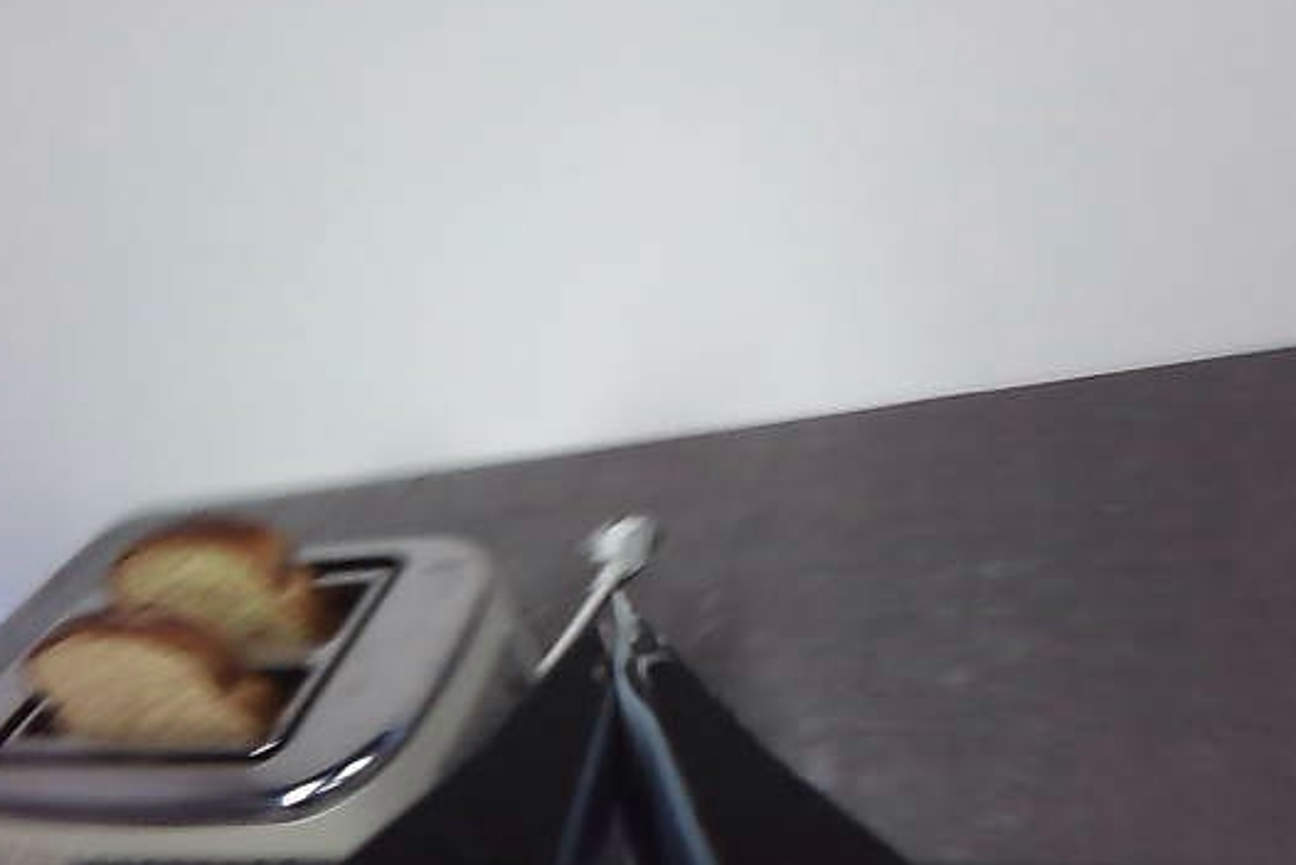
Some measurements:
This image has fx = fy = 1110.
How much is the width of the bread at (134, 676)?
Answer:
5.5 centimeters
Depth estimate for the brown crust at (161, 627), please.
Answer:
44.4 centimeters
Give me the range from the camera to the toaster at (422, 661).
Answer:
43.1 centimeters
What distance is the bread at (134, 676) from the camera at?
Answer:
44.5 centimeters
